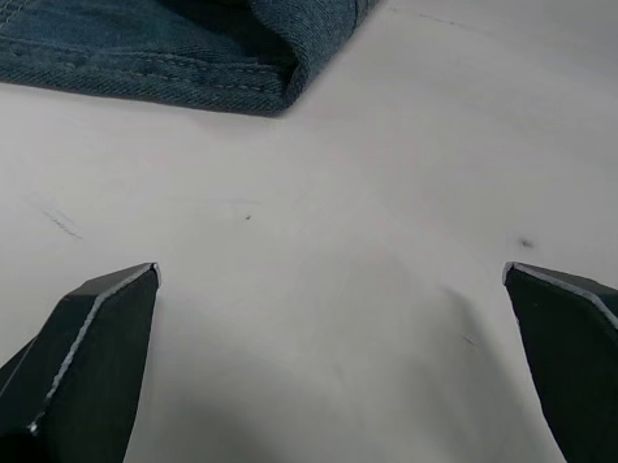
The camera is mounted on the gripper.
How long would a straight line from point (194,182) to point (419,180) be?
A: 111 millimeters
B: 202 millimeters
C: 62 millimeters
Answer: C: 62 millimeters
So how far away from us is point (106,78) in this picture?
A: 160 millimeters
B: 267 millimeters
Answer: A: 160 millimeters
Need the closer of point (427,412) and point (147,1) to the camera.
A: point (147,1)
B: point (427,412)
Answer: B: point (427,412)
